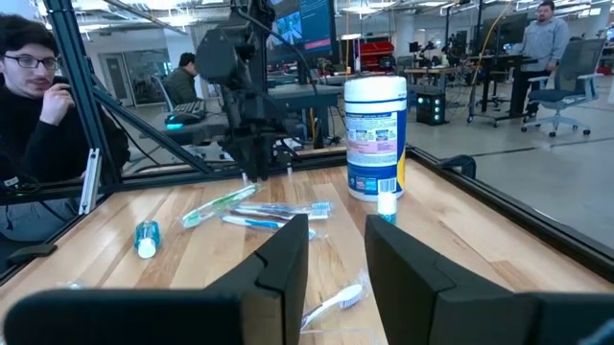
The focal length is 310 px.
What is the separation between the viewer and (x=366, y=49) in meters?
5.044

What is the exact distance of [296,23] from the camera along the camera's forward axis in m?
1.130

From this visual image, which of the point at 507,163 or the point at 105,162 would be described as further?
the point at 507,163

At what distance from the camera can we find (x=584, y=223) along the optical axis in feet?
6.678

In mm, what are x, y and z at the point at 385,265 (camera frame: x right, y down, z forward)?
(21, 25, 83)

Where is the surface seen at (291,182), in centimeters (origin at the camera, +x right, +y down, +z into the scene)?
(-3.5, 2.0, 70.0)

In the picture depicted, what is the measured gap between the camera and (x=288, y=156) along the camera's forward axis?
0.781 metres

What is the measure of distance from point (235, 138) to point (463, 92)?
5651 mm

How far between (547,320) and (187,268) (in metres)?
0.443

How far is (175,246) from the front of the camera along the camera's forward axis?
0.477 meters

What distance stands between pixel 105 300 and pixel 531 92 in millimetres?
5153

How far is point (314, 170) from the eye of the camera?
775 mm

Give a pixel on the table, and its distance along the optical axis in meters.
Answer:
(96, 251), 0.482 meters

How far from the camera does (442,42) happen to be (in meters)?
5.040

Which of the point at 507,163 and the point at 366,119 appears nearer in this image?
the point at 366,119

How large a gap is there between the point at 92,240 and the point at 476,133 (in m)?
4.699

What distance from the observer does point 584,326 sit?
3.5cm

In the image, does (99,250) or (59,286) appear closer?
(59,286)
